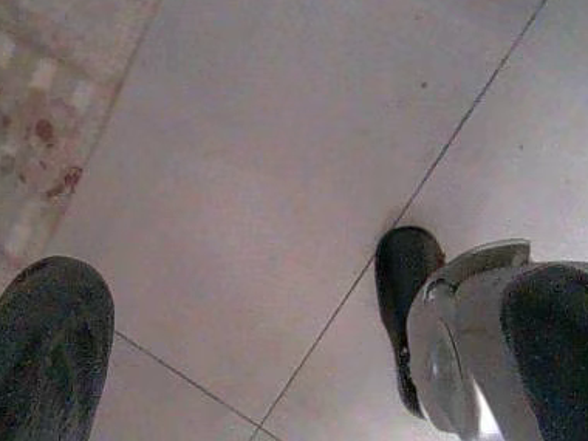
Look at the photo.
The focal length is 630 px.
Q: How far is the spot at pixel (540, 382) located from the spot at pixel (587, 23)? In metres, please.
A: Around 0.589 m.
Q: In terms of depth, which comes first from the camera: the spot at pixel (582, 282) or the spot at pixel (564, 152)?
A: The spot at pixel (582, 282).
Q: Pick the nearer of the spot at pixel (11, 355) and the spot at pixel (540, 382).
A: The spot at pixel (11, 355).
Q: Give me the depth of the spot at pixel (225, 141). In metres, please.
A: Around 0.645 m.
